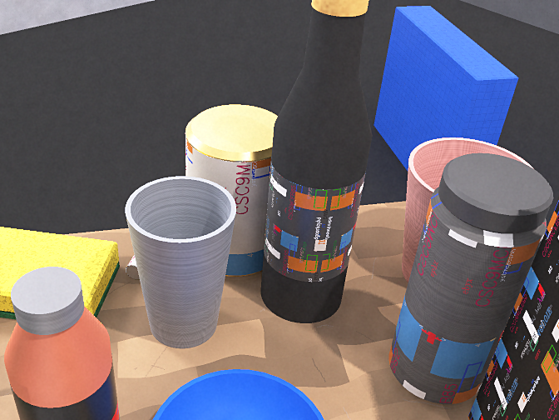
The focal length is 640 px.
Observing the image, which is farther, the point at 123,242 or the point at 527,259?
the point at 123,242

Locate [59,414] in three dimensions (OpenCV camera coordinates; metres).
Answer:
(-0.103, 0.095, 0.295)

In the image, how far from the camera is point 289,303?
440mm

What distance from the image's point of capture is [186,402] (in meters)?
0.371

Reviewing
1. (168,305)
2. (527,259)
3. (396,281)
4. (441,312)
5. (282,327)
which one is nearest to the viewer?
(527,259)

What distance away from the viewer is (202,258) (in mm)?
369

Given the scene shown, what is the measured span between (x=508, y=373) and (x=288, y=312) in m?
0.155

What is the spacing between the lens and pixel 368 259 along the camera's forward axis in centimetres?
51.0

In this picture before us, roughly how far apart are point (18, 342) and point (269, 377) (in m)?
0.154

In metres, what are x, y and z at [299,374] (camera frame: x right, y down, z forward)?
(0.013, 0.106, 0.413)

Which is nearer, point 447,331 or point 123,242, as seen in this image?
point 447,331

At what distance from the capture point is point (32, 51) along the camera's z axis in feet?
8.890

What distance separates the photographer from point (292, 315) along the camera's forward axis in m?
0.446

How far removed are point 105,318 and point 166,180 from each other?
0.112m

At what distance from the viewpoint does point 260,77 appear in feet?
8.724

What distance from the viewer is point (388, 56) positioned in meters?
2.221

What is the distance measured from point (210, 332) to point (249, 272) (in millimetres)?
65
